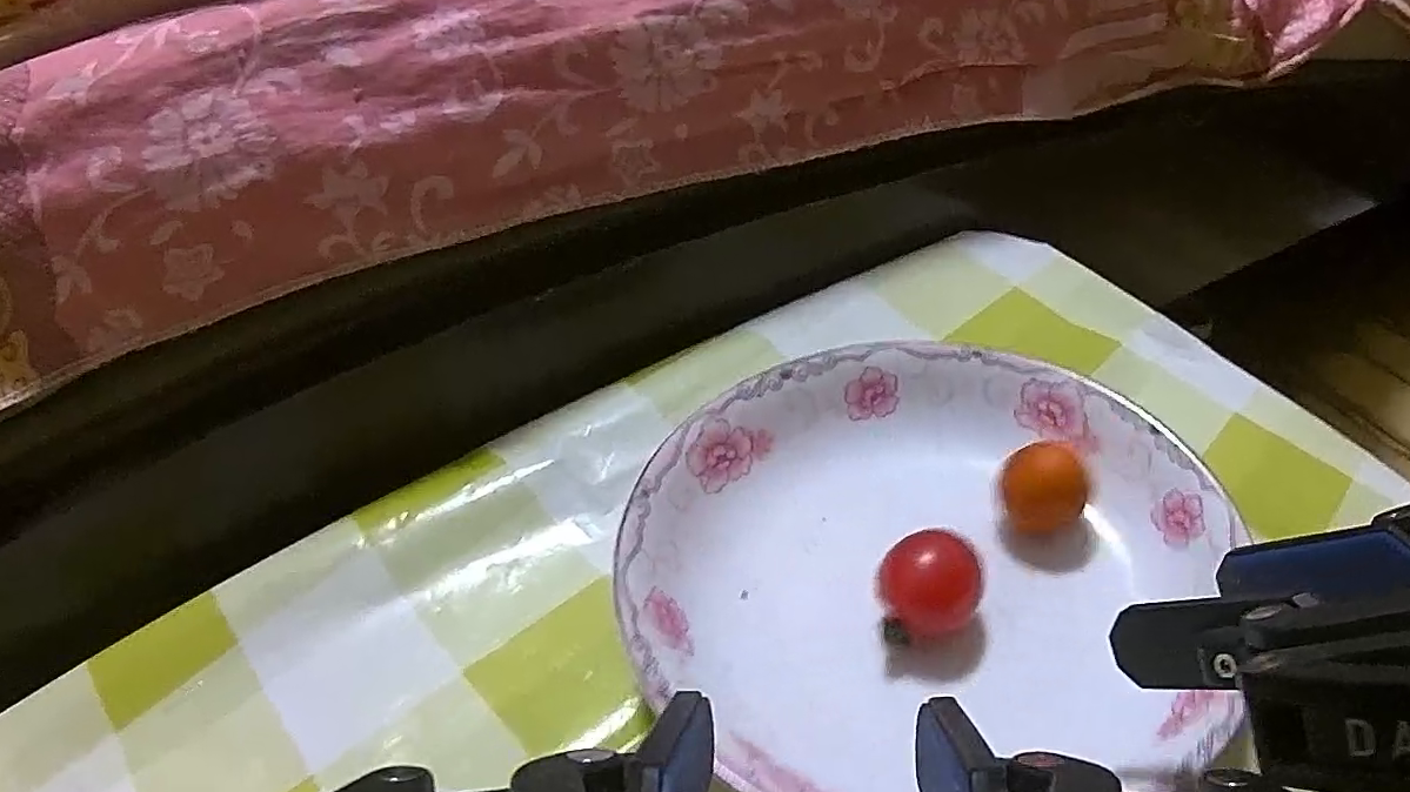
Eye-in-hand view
Where would the red tomato at pixel 929,584 land, bottom or top, once the image is given a quarter-turn clockwise?

Bottom.

Starting from the middle of the photo, should the arm slide left or right to avoid the orange at pixel 1041,483?

Left.

